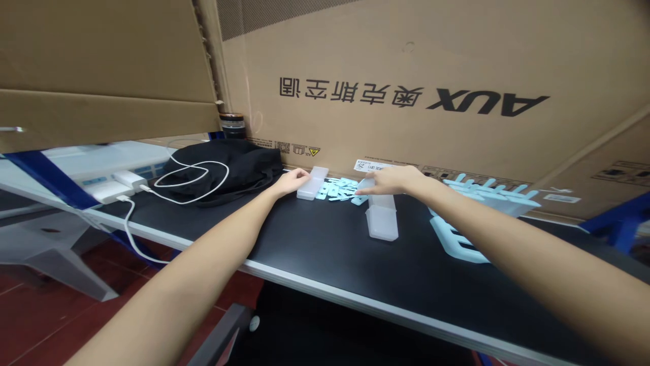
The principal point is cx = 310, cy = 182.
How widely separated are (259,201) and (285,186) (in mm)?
84

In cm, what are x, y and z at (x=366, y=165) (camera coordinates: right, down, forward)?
(17.2, -6.8, 49.5)

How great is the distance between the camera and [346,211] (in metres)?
0.41

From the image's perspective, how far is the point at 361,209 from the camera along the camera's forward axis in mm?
422

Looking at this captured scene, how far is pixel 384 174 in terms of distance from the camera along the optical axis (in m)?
0.33

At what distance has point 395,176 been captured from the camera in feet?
1.01

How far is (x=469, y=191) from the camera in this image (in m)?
0.38

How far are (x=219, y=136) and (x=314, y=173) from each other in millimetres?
379

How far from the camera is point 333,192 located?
455mm

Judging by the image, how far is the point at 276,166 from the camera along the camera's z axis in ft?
1.69

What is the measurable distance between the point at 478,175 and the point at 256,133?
66.5cm

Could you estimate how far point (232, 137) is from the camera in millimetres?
512

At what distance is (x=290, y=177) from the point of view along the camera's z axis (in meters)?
0.42

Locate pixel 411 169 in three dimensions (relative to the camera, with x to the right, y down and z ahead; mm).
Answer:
(197, -34, 316)

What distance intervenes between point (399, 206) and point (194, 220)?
1.635 ft

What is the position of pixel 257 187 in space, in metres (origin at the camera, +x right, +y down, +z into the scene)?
(-0.148, 0.017, 0.449)
